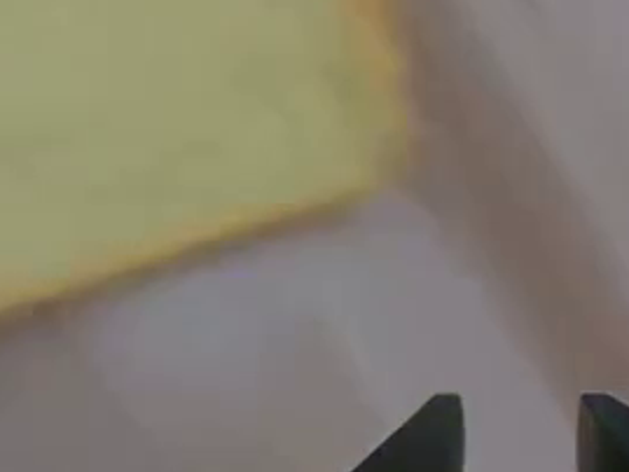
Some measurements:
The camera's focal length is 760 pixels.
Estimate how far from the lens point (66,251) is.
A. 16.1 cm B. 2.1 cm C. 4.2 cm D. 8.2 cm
A
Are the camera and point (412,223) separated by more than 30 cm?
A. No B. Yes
A
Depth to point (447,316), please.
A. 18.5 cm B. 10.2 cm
A
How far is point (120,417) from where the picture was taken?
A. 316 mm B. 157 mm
B
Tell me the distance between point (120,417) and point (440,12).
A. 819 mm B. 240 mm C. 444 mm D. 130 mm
D
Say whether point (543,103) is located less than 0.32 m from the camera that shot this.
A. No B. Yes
B
